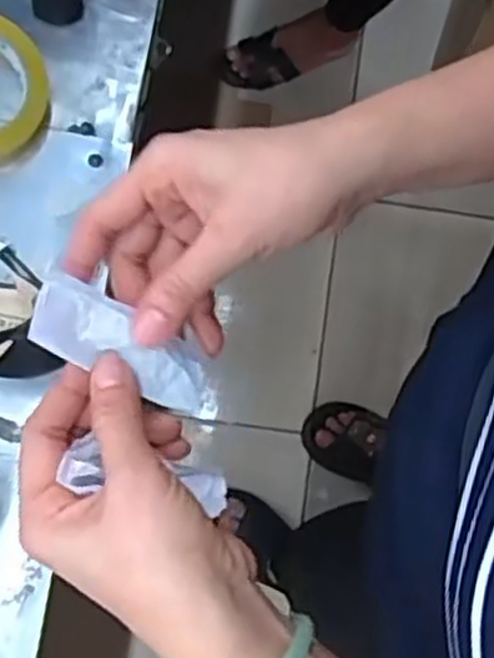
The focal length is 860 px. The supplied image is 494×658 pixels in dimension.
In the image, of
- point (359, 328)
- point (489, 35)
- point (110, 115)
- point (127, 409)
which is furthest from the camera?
point (359, 328)

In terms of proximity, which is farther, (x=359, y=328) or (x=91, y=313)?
(x=359, y=328)

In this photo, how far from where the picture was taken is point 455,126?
14.19 inches

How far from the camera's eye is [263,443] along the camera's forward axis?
1.360m

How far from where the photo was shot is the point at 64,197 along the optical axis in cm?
63.4

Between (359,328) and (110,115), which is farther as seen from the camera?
(359,328)

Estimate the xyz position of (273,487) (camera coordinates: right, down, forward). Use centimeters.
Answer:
(4.3, 24.8, 135.5)

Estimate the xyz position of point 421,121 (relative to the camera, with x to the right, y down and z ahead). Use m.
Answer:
(0.074, -0.088, 0.358)

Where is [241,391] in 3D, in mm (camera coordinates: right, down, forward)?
(-8, 98, 1355)

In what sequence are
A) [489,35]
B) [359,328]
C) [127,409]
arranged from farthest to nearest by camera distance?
[359,328] → [489,35] → [127,409]

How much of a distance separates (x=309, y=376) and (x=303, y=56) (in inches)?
21.07

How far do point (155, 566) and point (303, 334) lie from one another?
3.426 feet

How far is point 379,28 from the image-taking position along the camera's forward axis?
142.2 cm

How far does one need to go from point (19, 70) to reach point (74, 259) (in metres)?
0.322

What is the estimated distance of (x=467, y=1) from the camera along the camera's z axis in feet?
3.343

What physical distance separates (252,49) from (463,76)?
1.129 meters

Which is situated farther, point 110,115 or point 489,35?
point 489,35

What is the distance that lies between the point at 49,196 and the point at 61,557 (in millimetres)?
359

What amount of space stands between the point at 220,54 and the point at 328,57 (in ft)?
0.696

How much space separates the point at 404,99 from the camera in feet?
1.200

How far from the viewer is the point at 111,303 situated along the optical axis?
36.7 centimetres

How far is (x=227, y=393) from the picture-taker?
1353mm

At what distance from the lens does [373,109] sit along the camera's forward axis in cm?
35.9
